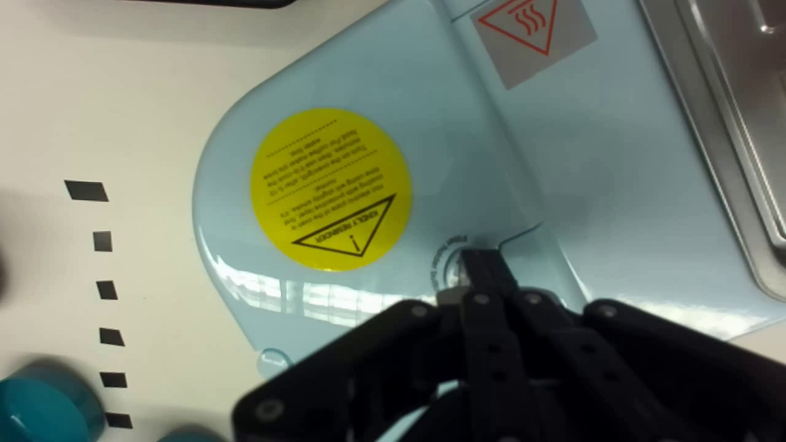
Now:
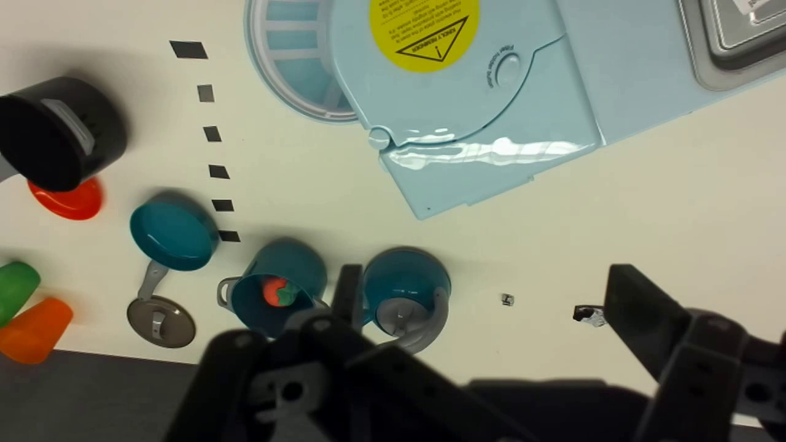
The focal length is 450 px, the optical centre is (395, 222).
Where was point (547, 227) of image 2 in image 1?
hidden
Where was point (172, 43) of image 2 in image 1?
[67, 182]
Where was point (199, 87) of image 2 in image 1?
[95, 234]
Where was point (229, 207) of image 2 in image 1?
[122, 383]
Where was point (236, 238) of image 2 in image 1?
[127, 423]
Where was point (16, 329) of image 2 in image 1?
out of view
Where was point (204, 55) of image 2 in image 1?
[104, 197]
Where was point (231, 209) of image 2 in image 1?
[124, 384]
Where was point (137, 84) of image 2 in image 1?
[19, 227]
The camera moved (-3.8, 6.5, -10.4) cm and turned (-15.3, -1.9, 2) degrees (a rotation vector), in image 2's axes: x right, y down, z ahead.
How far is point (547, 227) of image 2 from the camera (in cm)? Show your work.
Same point in image 1: hidden, so can't triangulate
Estimated depth ≈ 56.9 cm
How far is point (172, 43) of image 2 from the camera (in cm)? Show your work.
Same point in image 1: (67, 182)
Lens distortion: small
Without the rotation = (67, 182) rotated by (15.3, 1.9, -2) degrees = (68, 69)
Disparity in x = 68 - 172 = -104 px
Pixels from centre = 68 - 395 = -327 px
Depth = (focal length × move right - pixels from centre × move ahead) / disparity = (450 × (-3.8) - (-327) × (-10.4)) / (-104) = (-1710 - 3400.8) / (-104) = -5110.8 / (-104) = 49.1 cm
